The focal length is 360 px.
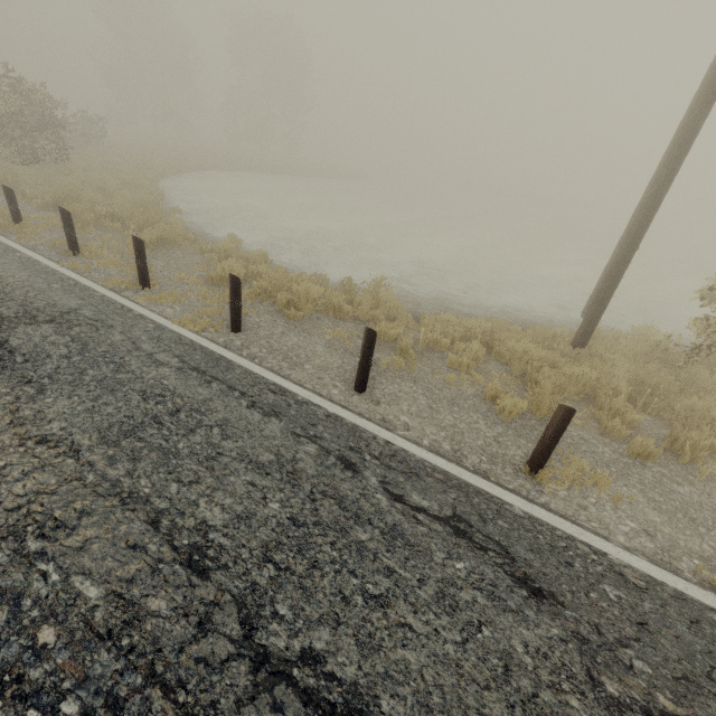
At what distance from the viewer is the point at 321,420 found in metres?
4.41

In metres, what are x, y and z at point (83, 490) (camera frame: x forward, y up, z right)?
(3.04, -1.13, -2.34)

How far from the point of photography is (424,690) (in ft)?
7.38

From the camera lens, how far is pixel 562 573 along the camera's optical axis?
313cm

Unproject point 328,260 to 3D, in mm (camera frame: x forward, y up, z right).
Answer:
(12055, 3296, -998)

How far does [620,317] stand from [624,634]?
444 inches

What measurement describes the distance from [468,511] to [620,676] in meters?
1.46

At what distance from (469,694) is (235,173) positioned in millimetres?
33378

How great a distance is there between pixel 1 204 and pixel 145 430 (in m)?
12.5

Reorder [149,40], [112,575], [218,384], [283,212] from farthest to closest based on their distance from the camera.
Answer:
[149,40], [283,212], [218,384], [112,575]

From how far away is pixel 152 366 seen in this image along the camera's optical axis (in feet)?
15.6

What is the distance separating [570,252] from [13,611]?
26550 millimetres

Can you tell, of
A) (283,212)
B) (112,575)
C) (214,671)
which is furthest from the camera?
(283,212)

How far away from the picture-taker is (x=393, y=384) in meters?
5.65

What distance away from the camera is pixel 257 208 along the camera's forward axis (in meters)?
18.4

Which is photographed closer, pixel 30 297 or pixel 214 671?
pixel 214 671

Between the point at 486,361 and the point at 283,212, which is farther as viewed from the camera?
the point at 283,212

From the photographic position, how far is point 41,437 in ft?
11.3

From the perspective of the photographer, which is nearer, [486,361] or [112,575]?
[112,575]

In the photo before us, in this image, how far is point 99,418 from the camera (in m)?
3.78

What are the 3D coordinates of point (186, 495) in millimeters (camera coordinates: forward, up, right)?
(3168, -1213, -1520)
